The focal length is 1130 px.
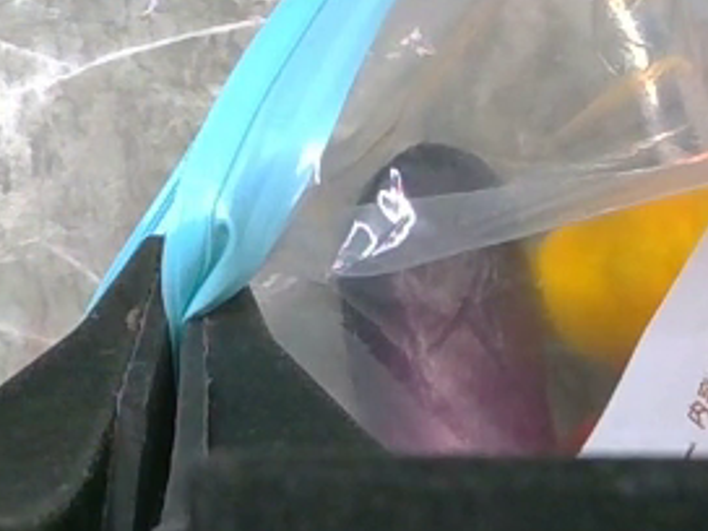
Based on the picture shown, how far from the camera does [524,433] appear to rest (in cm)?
20.8

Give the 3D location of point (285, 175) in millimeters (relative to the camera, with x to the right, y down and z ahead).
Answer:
(-7, -9, 117)

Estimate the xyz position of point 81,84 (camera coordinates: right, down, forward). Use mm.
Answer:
(-76, -50, 306)

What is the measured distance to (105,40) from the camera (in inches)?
12.10

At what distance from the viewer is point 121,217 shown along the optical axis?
303 millimetres

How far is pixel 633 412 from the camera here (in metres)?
0.17

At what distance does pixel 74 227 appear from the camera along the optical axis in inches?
11.92

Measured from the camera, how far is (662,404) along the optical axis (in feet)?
0.55

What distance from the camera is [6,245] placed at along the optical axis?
0.30m

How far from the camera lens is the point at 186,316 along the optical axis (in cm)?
11.4

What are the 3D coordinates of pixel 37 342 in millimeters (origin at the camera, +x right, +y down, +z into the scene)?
(-85, 20, 300)

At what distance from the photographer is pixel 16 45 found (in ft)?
1.01
